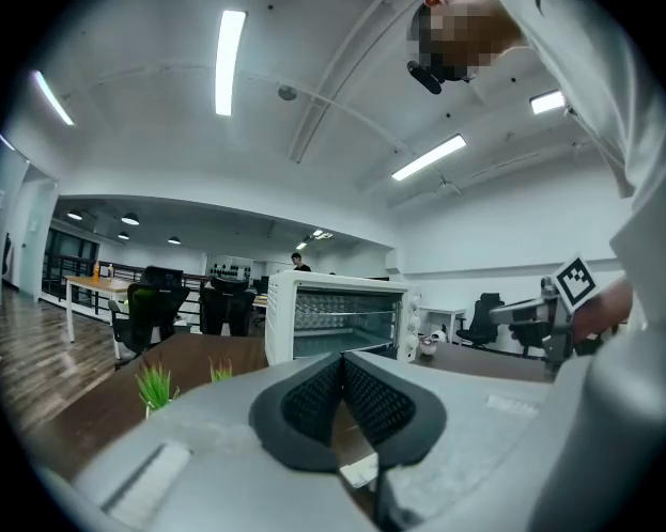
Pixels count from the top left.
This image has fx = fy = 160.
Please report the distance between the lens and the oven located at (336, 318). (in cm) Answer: 60.2 cm
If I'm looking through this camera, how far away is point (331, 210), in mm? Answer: 3145 mm
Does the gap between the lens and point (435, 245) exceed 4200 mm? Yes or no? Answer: No
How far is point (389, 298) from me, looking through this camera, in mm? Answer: 483 mm
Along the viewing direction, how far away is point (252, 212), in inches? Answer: 98.0 in
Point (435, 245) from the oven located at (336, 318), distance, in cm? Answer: 317.1 cm
